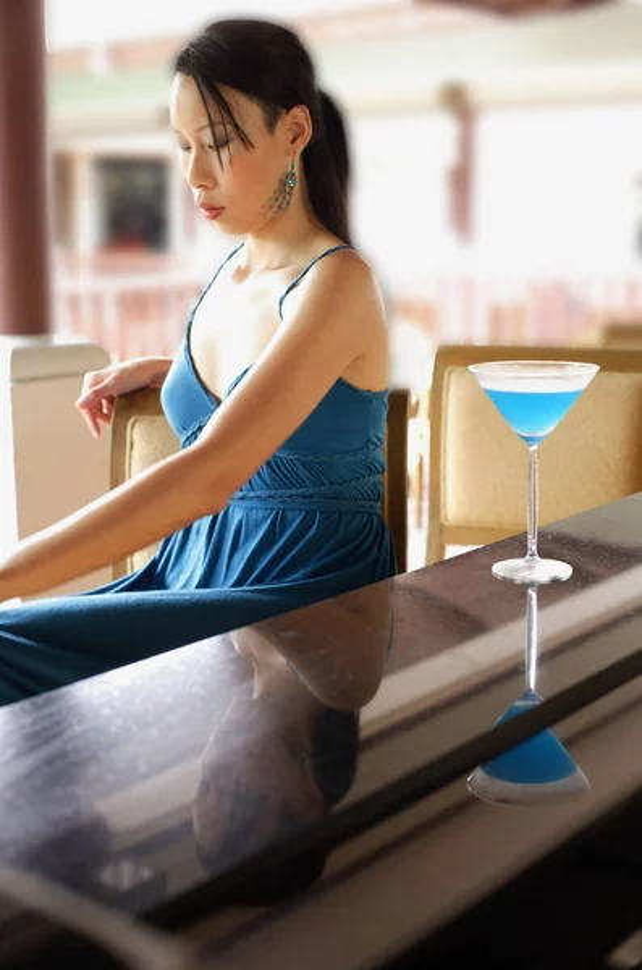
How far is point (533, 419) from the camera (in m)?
1.177
